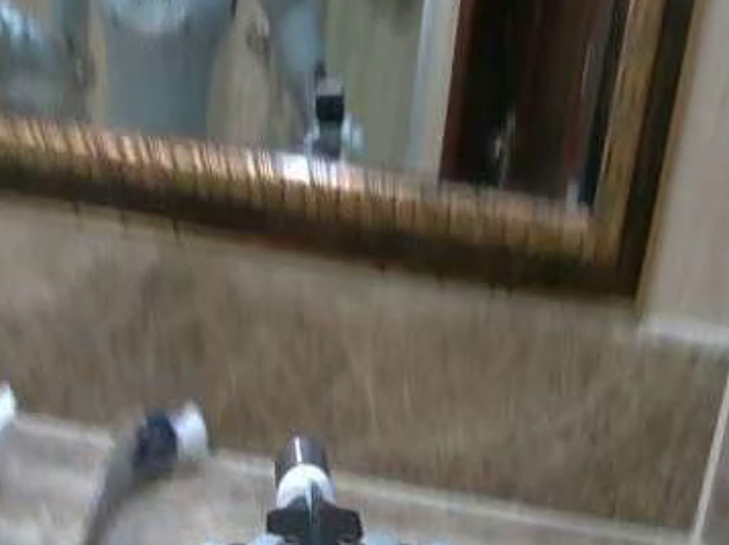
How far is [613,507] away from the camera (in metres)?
0.527

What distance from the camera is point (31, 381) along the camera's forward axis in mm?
485

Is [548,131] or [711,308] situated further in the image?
[548,131]

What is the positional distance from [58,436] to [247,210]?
0.197 metres

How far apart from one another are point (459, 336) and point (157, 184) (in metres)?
0.235

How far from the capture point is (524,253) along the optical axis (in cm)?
49.2

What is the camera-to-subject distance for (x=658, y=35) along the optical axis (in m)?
0.470

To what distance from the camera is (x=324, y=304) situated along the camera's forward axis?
49.2 cm

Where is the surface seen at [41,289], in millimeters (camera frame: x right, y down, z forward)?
(-244, 10, 477)

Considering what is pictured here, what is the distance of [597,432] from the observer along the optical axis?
518 millimetres

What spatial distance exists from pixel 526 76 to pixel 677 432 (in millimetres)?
1015

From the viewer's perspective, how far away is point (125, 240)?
47.6cm

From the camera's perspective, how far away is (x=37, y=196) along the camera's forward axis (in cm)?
46.7

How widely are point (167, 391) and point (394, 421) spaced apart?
17.3 centimetres

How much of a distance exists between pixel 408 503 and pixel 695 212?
25.8cm

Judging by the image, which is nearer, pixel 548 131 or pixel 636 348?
pixel 636 348

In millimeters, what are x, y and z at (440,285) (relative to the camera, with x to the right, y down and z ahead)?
(54, 8, 497)

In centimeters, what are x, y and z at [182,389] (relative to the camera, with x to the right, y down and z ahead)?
(-13.9, 6.7, 49.3)

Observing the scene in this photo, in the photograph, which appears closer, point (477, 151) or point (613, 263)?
point (613, 263)

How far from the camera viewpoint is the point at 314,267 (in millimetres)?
488

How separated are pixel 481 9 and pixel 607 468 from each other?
44.99 inches
